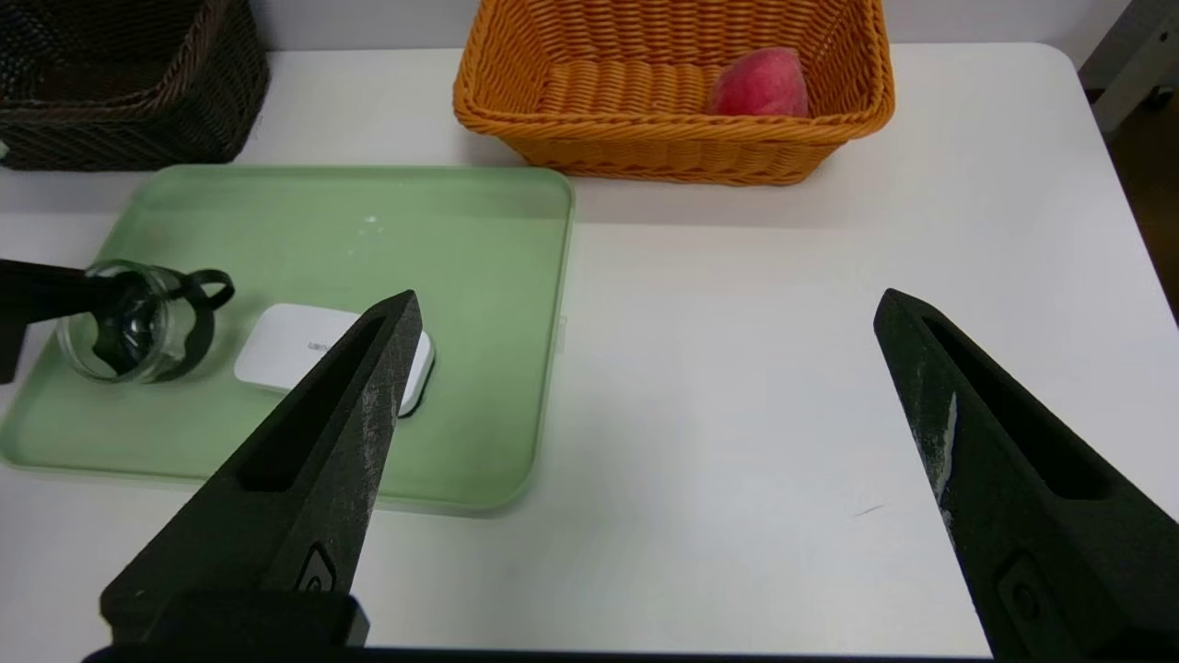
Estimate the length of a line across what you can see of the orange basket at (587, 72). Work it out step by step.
Physical size ≈ 29.2 cm
Edges: (454, 92), (893, 92)
Size in pixels = 893 - 454 = 439 px
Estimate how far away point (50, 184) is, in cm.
53.6
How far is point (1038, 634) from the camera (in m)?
0.07
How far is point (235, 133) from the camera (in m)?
0.52
